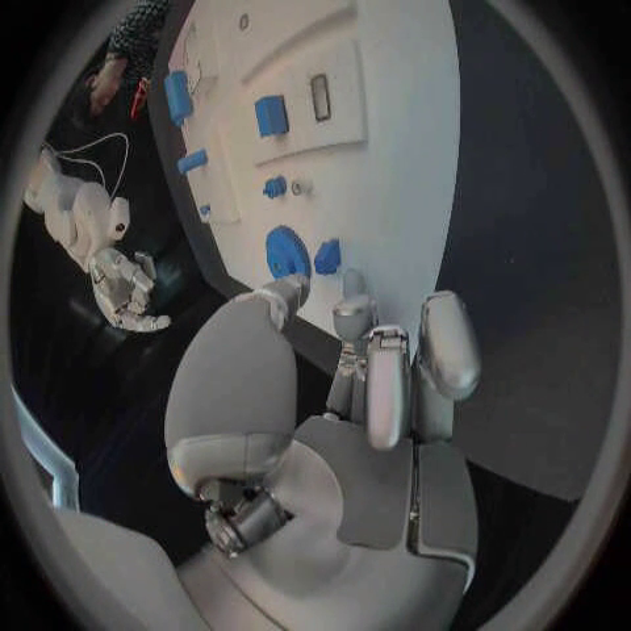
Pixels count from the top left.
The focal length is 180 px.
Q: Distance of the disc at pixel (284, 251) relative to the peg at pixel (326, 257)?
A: Approximately 0.06 meters.
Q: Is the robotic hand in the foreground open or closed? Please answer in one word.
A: Open
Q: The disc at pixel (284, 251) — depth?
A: Approximately 0.17 meters.
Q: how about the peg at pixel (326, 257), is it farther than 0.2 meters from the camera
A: Nope.
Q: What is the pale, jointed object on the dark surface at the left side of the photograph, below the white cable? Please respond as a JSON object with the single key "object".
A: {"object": "robotic hand and arm"}
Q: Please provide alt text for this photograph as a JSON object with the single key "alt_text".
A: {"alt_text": "Fisheye view from a robot's wrist showing a grey mechanical hand reaching toward blue parts on a white surface, with another robotic hand on the left."}
